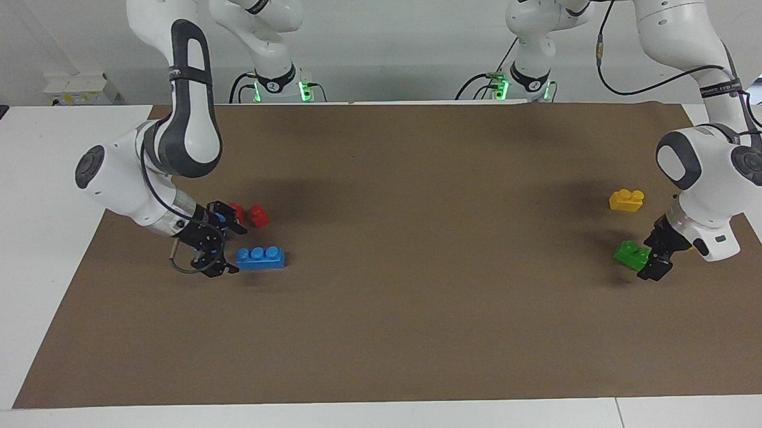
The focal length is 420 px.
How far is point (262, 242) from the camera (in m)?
0.971
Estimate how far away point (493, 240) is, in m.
0.989
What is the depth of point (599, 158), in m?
1.135
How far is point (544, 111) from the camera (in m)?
1.229
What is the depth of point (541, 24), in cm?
112.6
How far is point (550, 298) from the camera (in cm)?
90.6
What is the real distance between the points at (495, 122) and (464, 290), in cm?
52.5
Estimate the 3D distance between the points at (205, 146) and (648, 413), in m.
0.924
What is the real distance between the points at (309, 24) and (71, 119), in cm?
89.3
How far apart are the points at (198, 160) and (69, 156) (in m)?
0.711
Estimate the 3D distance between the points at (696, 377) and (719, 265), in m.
0.284
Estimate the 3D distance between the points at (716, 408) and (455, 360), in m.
0.500
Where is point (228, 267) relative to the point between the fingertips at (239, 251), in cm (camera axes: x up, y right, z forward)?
-2.3, -0.2, -5.4
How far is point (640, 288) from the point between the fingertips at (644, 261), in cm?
6.1
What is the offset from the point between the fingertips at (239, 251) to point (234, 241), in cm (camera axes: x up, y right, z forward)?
1.3, -4.0, 6.8
